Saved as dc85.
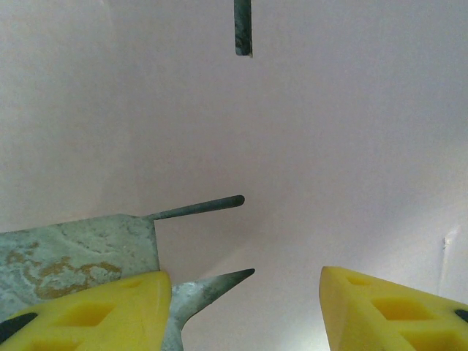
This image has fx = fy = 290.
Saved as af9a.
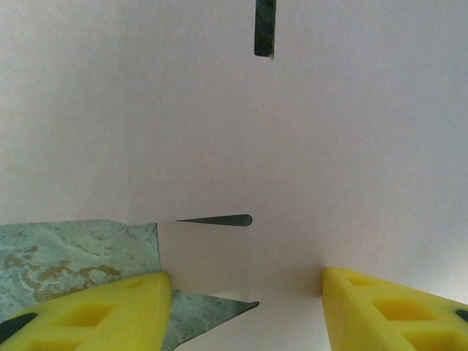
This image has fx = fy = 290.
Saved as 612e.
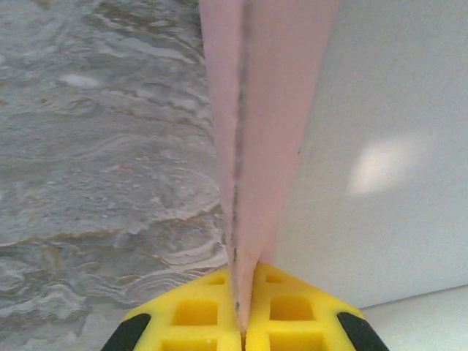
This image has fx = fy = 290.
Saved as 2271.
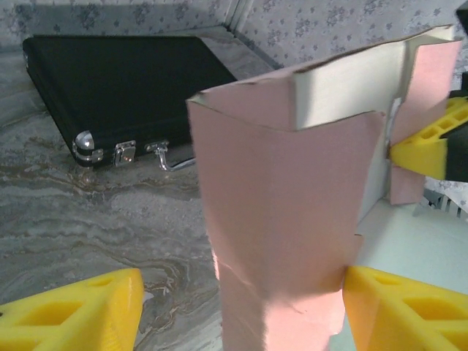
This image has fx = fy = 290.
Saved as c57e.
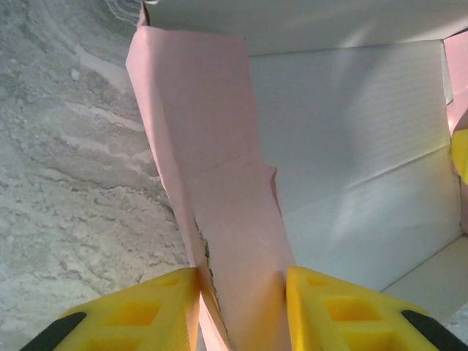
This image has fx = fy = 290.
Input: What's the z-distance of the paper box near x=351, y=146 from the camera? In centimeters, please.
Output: That's 14.5 cm.
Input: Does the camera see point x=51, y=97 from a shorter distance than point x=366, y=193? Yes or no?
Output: Yes
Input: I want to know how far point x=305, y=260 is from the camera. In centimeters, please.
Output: About 13.3 cm from the camera.
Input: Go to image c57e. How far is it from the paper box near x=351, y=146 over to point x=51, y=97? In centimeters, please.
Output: The distance is about 12.9 cm.
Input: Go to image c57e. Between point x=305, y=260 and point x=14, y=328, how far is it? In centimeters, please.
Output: 10.8 cm or so.
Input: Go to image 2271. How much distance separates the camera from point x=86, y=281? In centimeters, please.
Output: It's about 8.0 cm away.
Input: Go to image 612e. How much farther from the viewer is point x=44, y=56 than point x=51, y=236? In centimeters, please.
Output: The gap is 5.1 cm.
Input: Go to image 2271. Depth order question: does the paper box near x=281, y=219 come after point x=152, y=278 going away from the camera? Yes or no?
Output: No
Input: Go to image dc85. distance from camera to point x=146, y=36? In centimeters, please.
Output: Approximately 7.1 cm.
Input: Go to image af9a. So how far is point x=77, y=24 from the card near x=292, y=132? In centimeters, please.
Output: approx 7.2 cm
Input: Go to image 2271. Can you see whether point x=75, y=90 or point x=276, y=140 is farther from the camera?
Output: It's point x=75, y=90.
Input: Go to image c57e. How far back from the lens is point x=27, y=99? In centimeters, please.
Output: Looks like 8.0 cm.
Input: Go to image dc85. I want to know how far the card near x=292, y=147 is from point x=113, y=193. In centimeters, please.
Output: roughly 6.0 cm
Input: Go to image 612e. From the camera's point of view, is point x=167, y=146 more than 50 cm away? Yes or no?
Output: No
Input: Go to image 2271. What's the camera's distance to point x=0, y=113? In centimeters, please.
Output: Point x=0, y=113 sits about 37.1 cm away.
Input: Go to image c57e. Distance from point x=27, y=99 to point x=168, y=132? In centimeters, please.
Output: Somewhere around 4.2 cm.
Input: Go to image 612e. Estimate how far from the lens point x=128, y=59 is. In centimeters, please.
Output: Approximately 26.3 cm.
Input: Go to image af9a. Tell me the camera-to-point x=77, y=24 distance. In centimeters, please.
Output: 6.3 cm, roughly.
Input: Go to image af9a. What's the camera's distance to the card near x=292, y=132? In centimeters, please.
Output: It's roughly 10.6 cm from the lens.
